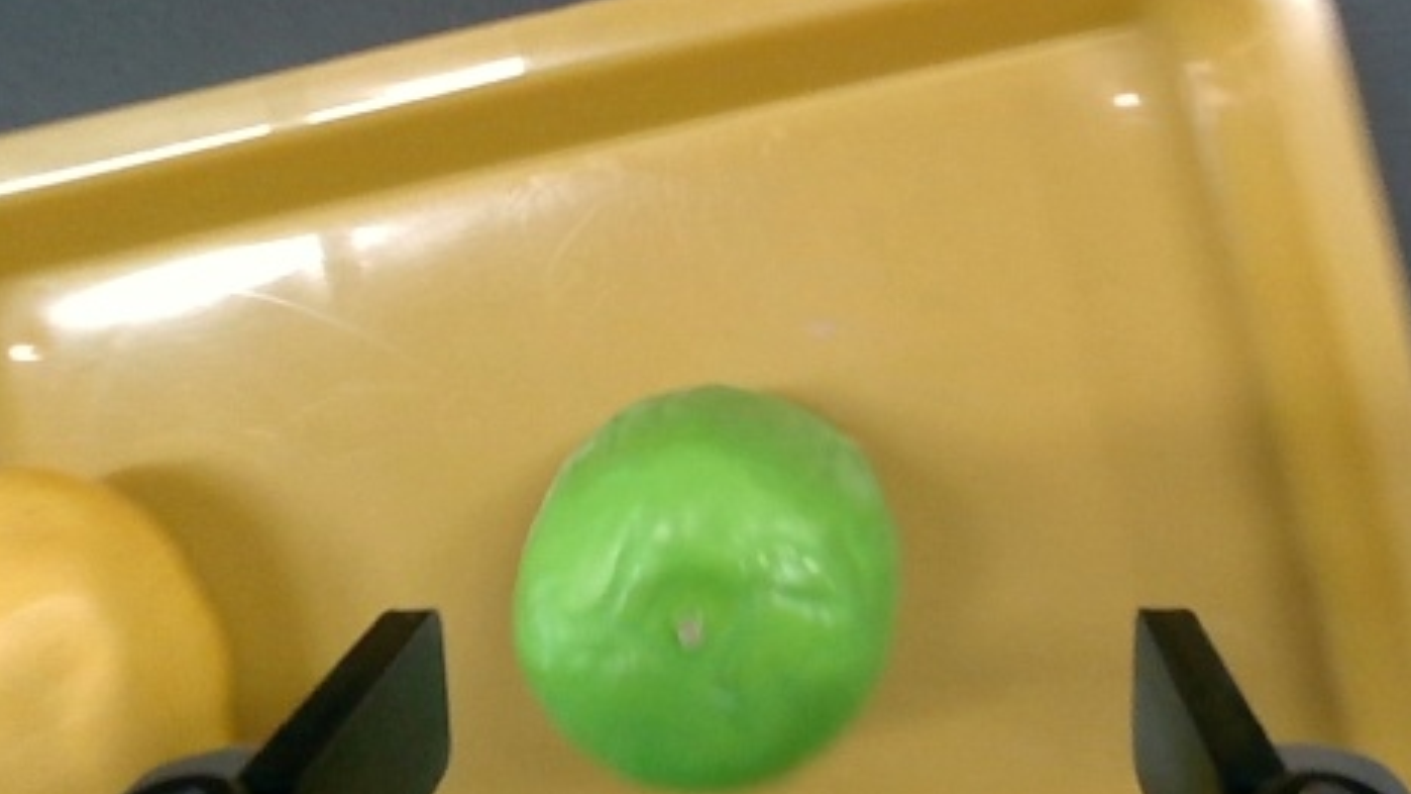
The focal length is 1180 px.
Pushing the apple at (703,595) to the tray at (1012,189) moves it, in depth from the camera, farther
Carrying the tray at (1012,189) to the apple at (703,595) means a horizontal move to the left in the frame.
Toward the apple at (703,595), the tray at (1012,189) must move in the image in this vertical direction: down.
